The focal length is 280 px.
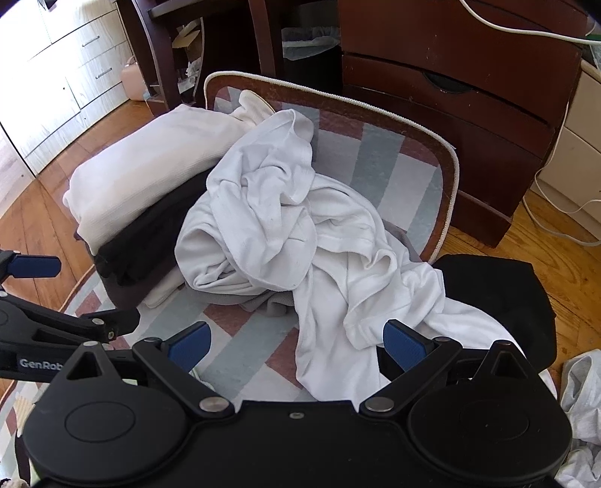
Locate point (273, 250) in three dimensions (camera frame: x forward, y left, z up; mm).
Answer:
(354, 24, 9)

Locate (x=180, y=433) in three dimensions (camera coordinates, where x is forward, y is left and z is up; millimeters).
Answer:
(44, 22, -35)

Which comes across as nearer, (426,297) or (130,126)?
(426,297)

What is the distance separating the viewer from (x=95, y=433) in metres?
0.037

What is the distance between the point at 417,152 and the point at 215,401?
1.443 feet

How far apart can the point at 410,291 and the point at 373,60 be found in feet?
1.206

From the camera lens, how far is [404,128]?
0.367 m

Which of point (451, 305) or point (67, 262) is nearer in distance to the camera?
point (451, 305)

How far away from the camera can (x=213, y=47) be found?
71.6cm

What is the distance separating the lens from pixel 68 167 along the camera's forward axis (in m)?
0.836

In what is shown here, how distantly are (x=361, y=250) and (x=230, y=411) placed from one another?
32.1 cm

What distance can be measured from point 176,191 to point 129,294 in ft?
0.631

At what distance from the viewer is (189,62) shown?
32.96 inches

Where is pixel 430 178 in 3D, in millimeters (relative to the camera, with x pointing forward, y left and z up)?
(408, -227, 132)

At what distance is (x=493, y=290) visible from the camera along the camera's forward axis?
0.389 metres

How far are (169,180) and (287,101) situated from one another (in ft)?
0.783

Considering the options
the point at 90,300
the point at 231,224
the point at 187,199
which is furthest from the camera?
the point at 90,300

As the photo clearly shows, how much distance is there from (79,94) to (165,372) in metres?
1.592

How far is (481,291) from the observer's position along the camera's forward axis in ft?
1.282

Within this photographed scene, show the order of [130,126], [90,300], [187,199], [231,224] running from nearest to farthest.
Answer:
[231,224], [187,199], [90,300], [130,126]

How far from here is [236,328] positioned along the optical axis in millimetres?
476

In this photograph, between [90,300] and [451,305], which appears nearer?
[451,305]

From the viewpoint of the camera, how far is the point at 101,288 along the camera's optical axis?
54.6cm
